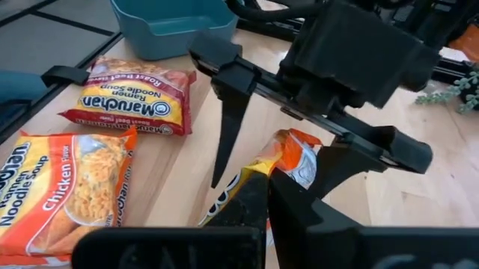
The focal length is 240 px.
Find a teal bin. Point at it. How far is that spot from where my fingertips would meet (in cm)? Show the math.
Where the fingertips would meet: pixel (264, 177), depth ≈ 10.9 cm
Teal bin: pixel (162, 23), depth ≈ 46.7 cm
Ahead = object depth − fingertip depth = 46.7 − 10.9 = 35.8 cm
Right of the fingertips ≈ -16.3 cm
Down from the fingertips ≈ -23.8 cm
Total distance = √(ahead² + right² + down²) = √(35.8² + (-16.3)² + (-23.8)²) = 46.0 cm
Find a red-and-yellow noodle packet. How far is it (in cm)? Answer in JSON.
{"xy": [65, 172], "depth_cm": 21.9}
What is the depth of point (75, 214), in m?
0.197
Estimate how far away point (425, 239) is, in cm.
3.5
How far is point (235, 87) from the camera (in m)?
0.158
